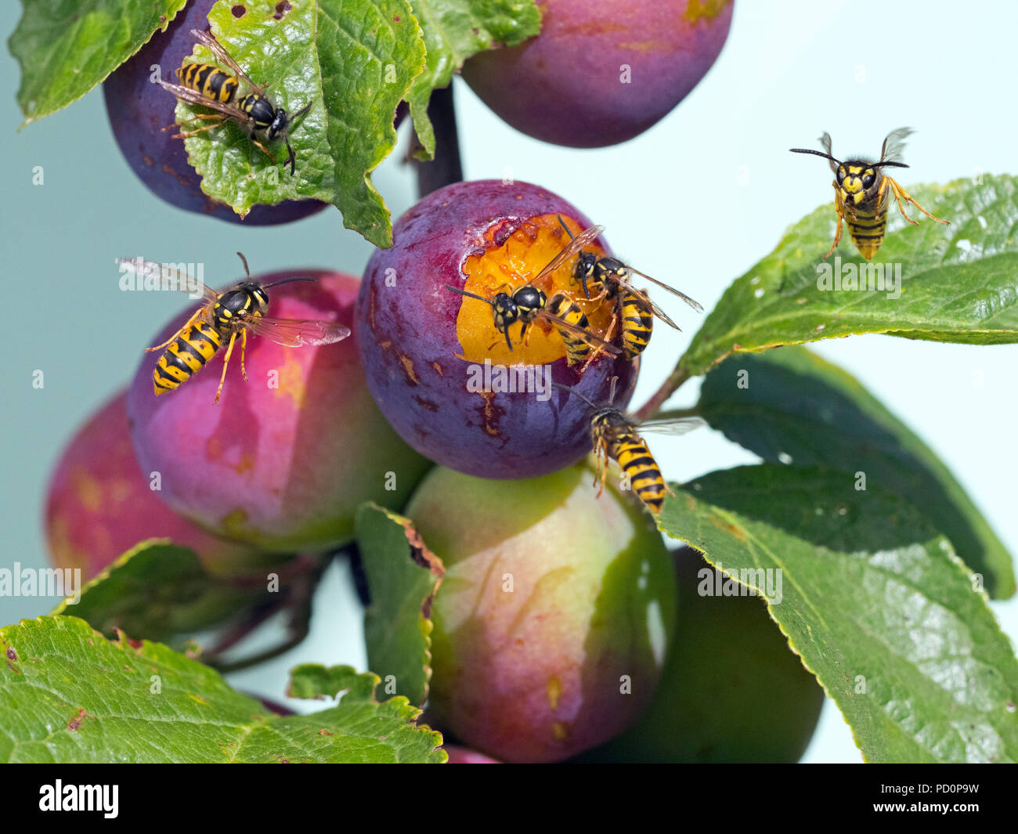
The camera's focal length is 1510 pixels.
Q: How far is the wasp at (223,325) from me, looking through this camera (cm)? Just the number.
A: 18.6
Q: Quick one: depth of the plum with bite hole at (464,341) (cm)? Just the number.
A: 16.9
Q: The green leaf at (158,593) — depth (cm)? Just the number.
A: 21.4
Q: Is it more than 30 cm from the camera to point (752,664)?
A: No.
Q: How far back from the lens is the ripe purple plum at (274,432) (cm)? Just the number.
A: 19.5
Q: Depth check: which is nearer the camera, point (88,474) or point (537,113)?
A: point (537,113)
